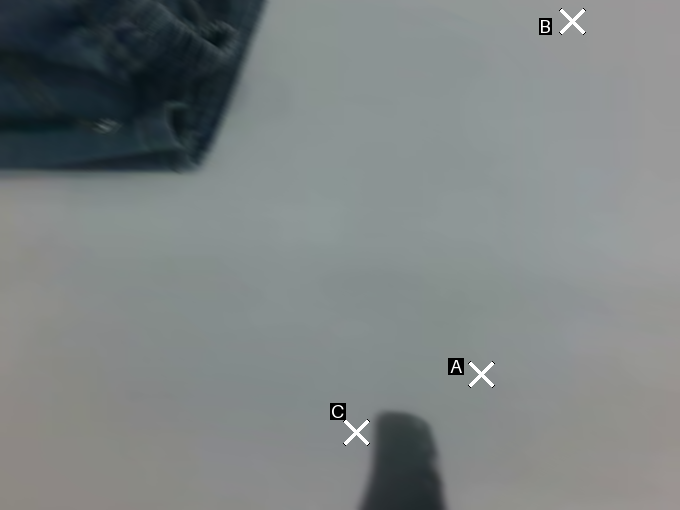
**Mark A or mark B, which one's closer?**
mark A

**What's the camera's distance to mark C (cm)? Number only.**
43.1

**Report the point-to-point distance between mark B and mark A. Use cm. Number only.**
26.7

